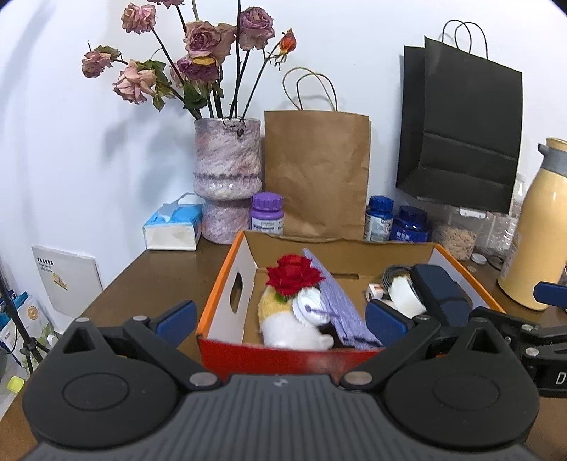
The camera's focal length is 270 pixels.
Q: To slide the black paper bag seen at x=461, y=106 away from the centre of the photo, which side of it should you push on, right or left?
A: Left
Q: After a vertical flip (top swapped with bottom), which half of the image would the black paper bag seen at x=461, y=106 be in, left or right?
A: Right
